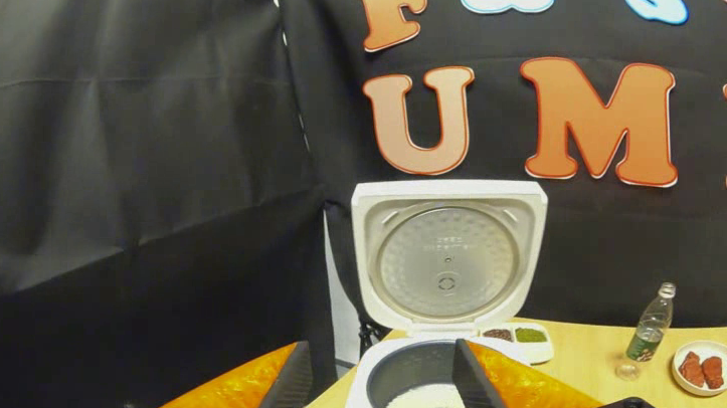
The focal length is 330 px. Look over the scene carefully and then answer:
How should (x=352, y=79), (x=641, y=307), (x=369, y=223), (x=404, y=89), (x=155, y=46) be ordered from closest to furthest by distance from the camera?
(x=369, y=223) < (x=641, y=307) < (x=155, y=46) < (x=404, y=89) < (x=352, y=79)

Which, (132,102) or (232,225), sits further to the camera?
(232,225)

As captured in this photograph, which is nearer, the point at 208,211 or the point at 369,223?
the point at 369,223

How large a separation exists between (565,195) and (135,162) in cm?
91.7

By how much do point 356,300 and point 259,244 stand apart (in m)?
0.501

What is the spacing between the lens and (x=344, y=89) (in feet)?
3.229

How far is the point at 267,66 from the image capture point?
3.034 ft

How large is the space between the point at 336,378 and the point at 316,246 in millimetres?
792

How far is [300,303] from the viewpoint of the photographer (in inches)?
40.18

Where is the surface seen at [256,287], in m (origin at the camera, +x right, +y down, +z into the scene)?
(-0.296, 0.260, 0.824)

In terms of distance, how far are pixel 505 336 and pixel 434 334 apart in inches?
10.65

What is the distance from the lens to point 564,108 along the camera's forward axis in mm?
558

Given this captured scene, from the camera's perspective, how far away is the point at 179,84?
0.642m

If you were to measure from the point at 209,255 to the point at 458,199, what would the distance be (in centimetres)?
58.4

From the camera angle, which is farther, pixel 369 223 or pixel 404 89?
pixel 404 89

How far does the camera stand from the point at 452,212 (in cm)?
36.6

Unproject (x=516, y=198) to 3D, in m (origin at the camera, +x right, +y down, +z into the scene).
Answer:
(0.173, -0.009, 0.336)

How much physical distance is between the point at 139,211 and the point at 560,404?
693 millimetres

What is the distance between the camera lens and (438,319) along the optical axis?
0.440 m

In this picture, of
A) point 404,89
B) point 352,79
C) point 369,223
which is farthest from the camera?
point 352,79

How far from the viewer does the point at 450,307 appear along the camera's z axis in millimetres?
428

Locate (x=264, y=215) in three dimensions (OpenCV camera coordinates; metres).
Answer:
(-0.269, 0.034, 0.846)

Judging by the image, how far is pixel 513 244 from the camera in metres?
0.364
